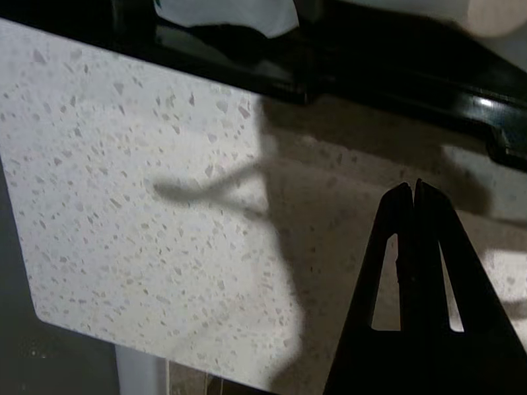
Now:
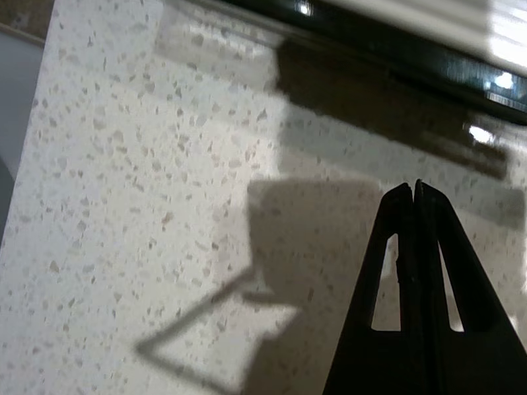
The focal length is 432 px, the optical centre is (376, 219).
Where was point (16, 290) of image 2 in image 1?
[10, 91]
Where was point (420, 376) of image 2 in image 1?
on the gripper
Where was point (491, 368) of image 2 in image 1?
on the gripper
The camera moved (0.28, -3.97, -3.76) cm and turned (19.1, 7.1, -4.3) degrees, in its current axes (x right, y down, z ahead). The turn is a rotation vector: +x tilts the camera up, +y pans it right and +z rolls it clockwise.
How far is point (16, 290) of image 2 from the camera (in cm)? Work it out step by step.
Same point in image 1: (10, 91)
Lens distortion: small
Without the rotation = (10, 91) rotated by (-19.1, -7.1, 4.3) degrees = (-62, 202)
Shift in y = 202 − 290 = -88 px
Pixels from centre = 202 − 219 = -17 px
Depth = (focal length × move down − pixels from centre × move ahead) ÷ shift = (432 × (-3.97) − (-17) × (-3.76)) ÷ (-88) = (-1715.04 − 63.92) ÷ (-88) = -1778.96 ÷ (-88) = 20.2 cm
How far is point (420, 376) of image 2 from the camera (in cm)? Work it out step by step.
Same point in image 1: it moves with the camera, so can't triangulate
Estimated depth ≈ 7.6 cm
